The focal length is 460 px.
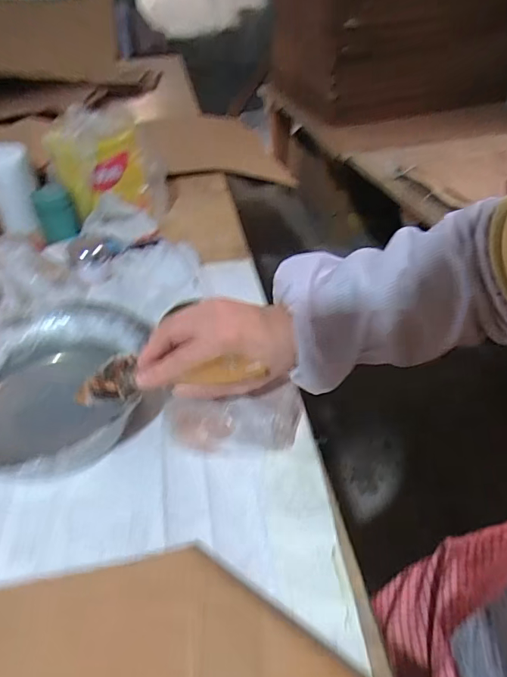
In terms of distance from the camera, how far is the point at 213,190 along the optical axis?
0.947 meters

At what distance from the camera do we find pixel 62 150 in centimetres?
76.0

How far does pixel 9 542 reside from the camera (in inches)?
15.70

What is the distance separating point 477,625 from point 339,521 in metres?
0.122

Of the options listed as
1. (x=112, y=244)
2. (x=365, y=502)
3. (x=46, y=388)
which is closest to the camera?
(x=46, y=388)

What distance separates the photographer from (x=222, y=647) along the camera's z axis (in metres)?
0.310

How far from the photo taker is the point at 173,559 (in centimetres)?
36.4

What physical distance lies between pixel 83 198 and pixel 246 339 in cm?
55.7

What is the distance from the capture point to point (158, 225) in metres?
0.855

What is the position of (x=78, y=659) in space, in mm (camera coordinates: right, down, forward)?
(-120, 219, 312)

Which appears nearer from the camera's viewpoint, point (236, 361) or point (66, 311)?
point (236, 361)

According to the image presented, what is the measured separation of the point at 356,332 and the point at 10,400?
383 millimetres

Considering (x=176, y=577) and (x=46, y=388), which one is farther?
(x=46, y=388)

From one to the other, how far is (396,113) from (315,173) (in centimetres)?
56.5

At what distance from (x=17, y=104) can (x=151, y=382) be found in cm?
138.8

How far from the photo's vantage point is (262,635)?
316 mm

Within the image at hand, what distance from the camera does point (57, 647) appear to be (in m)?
0.319

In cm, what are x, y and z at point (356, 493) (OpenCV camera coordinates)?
(25.8, 38.9, 114.8)

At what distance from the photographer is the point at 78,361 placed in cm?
53.7

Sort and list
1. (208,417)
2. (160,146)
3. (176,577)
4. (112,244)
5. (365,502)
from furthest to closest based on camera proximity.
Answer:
(160,146) → (365,502) → (112,244) → (208,417) → (176,577)

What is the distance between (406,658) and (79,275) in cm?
60.4

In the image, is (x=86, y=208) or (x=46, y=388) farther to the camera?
(x=86, y=208)

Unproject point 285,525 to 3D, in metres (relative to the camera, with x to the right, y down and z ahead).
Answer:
(0.028, 0.163, 0.396)
